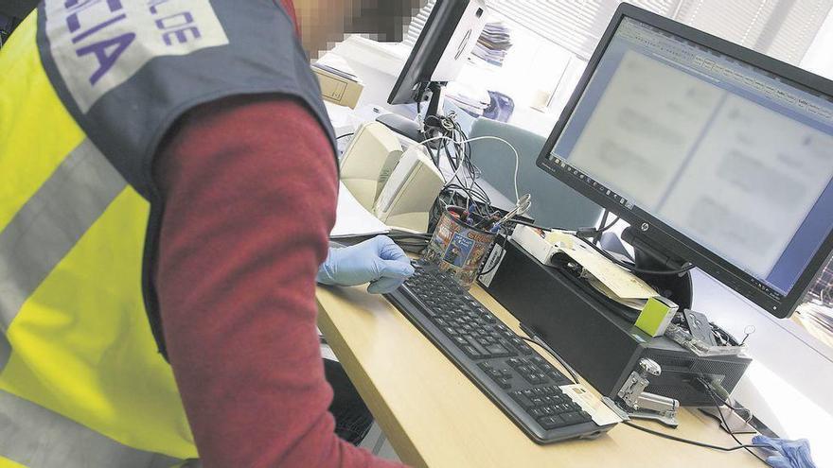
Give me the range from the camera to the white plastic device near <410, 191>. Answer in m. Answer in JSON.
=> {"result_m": 1.59}
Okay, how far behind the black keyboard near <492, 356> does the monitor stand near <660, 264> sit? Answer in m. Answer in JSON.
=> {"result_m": 0.26}
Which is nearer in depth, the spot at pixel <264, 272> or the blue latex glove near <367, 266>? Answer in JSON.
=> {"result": "spot at pixel <264, 272>"}
